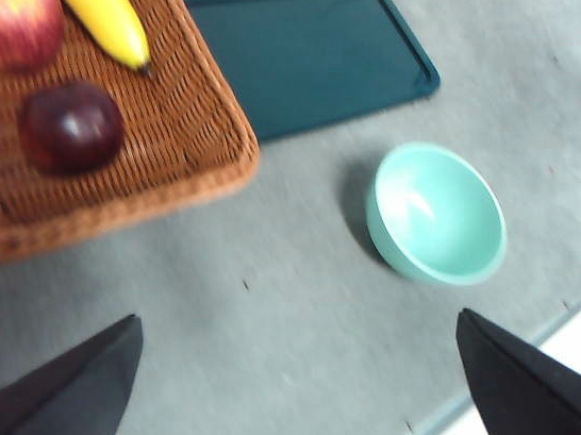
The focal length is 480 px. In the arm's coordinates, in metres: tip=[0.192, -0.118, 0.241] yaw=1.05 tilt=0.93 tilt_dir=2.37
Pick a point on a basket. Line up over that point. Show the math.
Basket: at (191, 147)
Going straight down, the gripper lands at: (189, 428)
Error right in the image ~ -0.026 m
Error up in the image ~ 0.195 m
Image right, in the arm's axes = (cos(yaw), sin(yaw)) = (cos(1.05), sin(1.05)) = (0.498, 0.867)
Image up, in the arm's axes = (-sin(yaw), cos(yaw)) = (-0.867, 0.498)
Move = error right * image right + error up * image up = -0.026 * (0.498, 0.867) + 0.195 * (-0.867, 0.498) = (-0.182, 0.075) m
Target = tip + move = (0.192, -0.118) + (-0.182, 0.075) = (0.010, -0.043) m
Length of the move = sqrt((-0.182)**2 + 0.075**2) = 0.197 m
Lined up before the move (within 0.02 m)? 0.197 >= 0.02, so no
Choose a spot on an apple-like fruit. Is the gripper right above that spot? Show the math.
Apple-like fruit: at (9, 17)
Going straight down, the gripper lands at: (189, 428)
Error right in the image ~ -0.149 m
Error up in the image ~ 0.219 m
Image right, in the arm's axes = (cos(yaw), sin(yaw)) = (cos(1.05), sin(1.05)) = (0.498, 0.867)
Image up, in the arm's axes = (-sin(yaw), cos(yaw)) = (-0.867, 0.498)
Move = error right * image right + error up * image up = -0.149 * (0.498, 0.867) + 0.219 * (-0.867, 0.498) = (-0.264, -0.020) m
Target = tip + move = (0.192, -0.118) + (-0.264, -0.020) = (-0.072, -0.138) m
Length of the move = sqrt((-0.264)**2 + (-0.020)**2) = 0.265 m
Lined up (within 0.02 m)? 0.265 >= 0.02, so no
